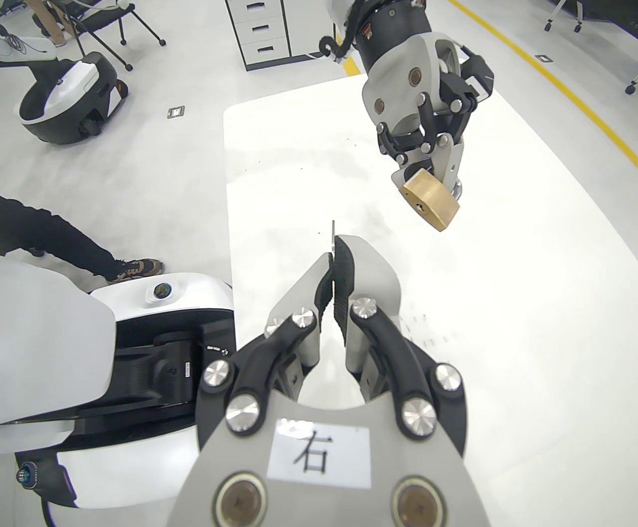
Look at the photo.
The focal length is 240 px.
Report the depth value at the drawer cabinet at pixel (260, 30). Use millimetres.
~1671 millimetres.
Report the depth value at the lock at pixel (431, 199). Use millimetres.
~180 millimetres.
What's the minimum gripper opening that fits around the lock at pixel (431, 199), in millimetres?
~28 millimetres.
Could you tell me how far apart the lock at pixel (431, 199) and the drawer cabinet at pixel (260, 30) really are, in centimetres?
~226.9 centimetres.
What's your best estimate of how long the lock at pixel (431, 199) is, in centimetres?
~4.6 centimetres.
